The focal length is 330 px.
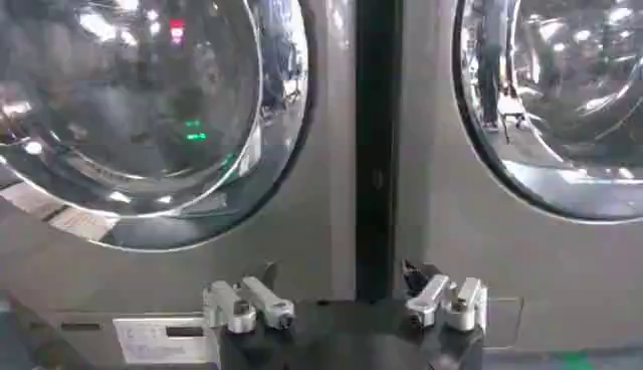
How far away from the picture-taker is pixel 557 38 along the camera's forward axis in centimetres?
57.2

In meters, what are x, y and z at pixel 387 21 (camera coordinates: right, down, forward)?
(0.099, -0.272, 0.530)

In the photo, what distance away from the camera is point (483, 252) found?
682 millimetres

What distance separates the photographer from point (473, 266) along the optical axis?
69.1 cm

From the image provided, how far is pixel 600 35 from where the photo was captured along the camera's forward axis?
56.6 centimetres

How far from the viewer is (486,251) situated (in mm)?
681

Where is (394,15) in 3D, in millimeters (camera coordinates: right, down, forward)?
(109, -279, 525)

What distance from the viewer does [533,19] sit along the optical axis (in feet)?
1.827

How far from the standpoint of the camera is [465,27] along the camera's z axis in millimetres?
525

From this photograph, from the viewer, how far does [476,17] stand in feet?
1.704

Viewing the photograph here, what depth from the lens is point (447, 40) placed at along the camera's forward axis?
0.536 meters
